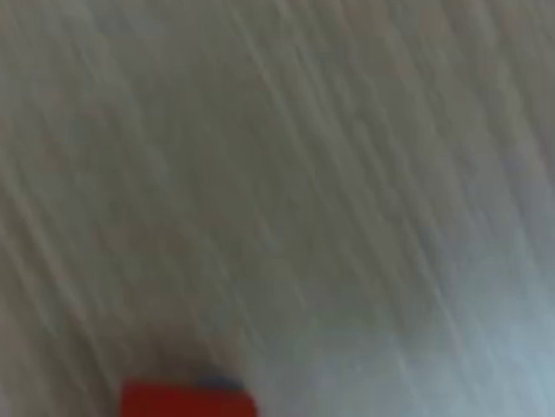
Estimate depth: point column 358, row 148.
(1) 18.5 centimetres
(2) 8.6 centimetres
1
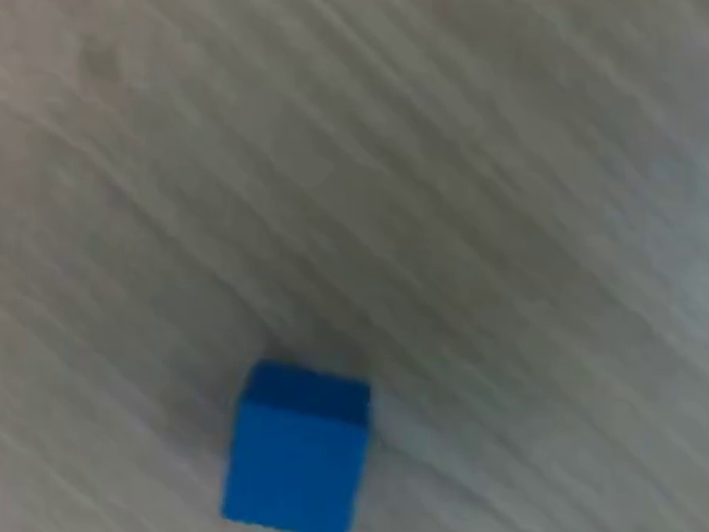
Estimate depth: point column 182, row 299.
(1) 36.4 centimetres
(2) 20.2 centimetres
2
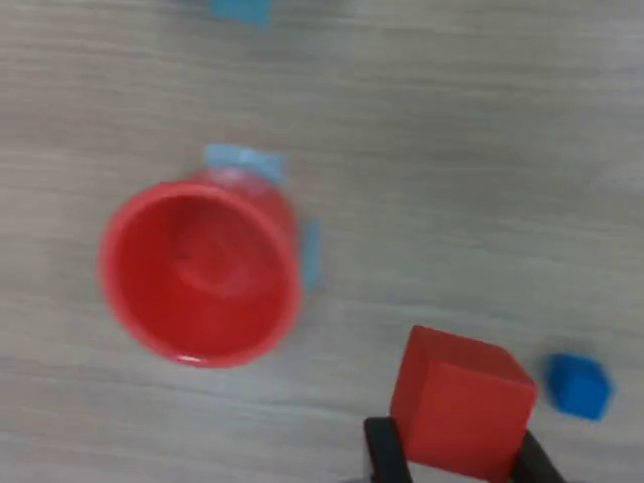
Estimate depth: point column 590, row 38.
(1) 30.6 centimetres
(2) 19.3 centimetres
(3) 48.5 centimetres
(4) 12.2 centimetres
1
